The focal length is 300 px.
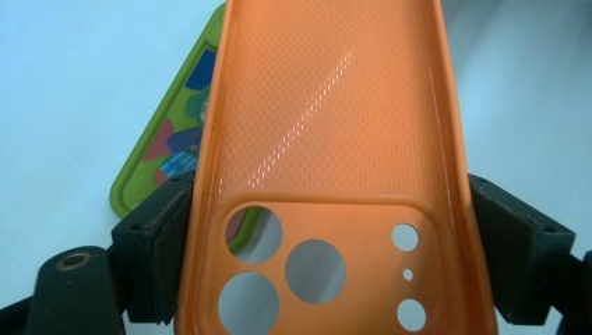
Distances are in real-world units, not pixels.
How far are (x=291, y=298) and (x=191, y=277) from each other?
0.024 meters

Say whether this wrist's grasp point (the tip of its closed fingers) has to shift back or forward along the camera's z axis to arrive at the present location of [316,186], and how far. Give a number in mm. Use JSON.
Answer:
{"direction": "back", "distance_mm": 29}

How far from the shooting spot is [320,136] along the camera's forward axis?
0.297ft

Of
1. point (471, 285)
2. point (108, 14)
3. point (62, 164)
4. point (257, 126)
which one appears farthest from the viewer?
point (108, 14)

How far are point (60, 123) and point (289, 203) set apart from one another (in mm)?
174

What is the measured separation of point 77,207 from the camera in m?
0.164

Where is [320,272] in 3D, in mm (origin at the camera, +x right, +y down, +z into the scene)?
(12, 53, 154)

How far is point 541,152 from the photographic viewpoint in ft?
0.577

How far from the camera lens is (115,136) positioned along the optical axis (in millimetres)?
178

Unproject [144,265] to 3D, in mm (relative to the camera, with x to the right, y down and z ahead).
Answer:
(-29, 19, 58)

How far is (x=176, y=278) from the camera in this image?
0.068m

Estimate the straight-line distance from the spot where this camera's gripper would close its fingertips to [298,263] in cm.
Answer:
5.9

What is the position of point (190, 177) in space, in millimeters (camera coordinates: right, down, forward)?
(-29, 3, 83)

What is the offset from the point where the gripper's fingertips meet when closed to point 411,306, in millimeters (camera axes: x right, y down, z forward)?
(47, 60, 34)

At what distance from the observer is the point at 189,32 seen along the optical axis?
0.203 m

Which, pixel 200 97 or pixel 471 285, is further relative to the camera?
pixel 200 97

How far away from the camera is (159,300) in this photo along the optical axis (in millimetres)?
61

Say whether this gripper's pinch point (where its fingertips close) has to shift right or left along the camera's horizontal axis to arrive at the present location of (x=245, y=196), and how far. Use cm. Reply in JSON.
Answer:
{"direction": "left", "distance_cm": 2.4}

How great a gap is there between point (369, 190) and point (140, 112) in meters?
0.157

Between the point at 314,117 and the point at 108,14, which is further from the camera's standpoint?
the point at 108,14

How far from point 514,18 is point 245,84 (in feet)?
0.704

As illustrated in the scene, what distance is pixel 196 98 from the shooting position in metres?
0.173

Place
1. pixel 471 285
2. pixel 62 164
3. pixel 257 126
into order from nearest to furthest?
pixel 471 285, pixel 257 126, pixel 62 164

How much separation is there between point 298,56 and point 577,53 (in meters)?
0.212

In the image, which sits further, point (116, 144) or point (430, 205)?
point (116, 144)

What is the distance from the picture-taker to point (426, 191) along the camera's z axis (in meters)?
0.084

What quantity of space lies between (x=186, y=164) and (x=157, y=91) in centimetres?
6.0
